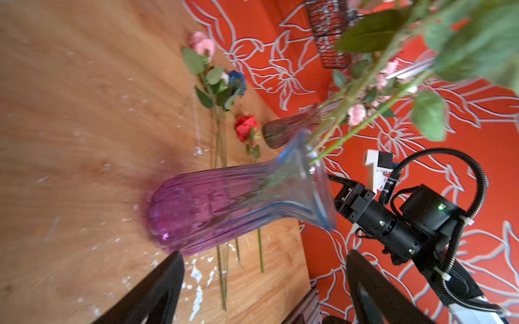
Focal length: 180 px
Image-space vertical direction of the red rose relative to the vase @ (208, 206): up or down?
up
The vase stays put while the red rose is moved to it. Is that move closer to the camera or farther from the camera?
closer
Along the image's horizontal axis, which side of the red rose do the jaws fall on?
right
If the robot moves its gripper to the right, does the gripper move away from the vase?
yes
